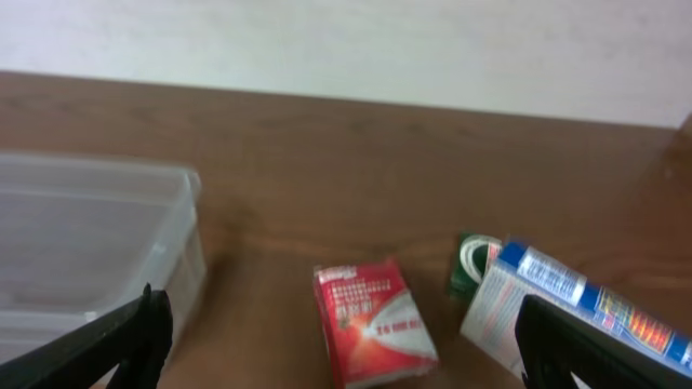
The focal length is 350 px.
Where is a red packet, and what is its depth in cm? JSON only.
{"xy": [381, 347], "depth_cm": 23.6}
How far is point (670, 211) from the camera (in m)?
0.418
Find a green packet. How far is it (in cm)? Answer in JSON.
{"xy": [479, 246], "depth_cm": 32.1}
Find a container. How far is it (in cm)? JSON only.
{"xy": [100, 238], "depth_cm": 33.1}
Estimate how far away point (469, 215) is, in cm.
39.0
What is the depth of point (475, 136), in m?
0.519
